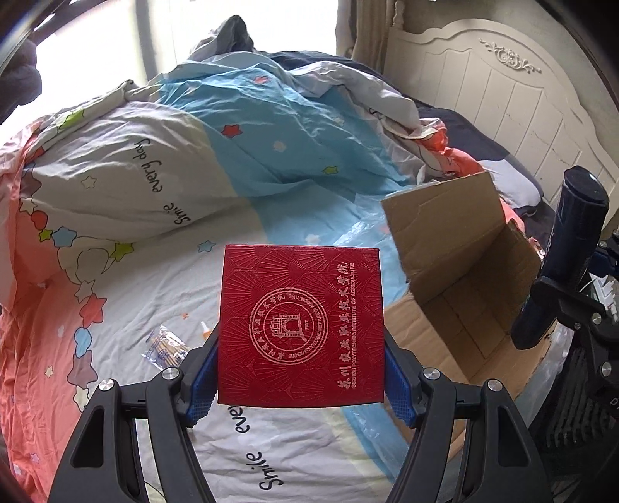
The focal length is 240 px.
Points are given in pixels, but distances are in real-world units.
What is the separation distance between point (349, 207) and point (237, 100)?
307mm

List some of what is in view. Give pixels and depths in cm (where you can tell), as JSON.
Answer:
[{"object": "flat red box", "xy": [302, 327], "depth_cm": 9.2}, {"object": "rumpled star-print duvet", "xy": [217, 128], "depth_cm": 35.6}, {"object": "cream headboard", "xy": [503, 97]}, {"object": "bottle", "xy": [569, 248]}, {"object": "open cardboard box", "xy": [464, 294], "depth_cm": 35.7}]

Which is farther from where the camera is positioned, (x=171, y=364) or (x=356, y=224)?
(x=356, y=224)

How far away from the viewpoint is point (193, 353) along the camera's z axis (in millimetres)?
86

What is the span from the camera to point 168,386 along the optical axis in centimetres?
6.5

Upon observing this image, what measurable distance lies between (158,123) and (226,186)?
0.190 m

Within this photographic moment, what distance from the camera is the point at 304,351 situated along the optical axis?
0.089m

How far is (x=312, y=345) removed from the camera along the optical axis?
0.090 m

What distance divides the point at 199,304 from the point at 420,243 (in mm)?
327

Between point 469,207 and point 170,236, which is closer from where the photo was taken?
point 469,207

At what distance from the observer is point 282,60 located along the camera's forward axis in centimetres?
48.8

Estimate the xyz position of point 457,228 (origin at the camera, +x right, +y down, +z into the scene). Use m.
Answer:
(0.177, -0.040, 0.225)

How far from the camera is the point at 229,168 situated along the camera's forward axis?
0.397m

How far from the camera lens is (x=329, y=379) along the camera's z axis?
0.086m

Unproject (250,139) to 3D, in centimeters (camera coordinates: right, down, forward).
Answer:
(-8.9, -22.5, 38.4)

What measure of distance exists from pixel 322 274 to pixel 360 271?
17mm

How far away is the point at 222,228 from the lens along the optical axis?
45.0cm

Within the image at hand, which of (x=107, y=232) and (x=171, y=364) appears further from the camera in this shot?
(x=107, y=232)
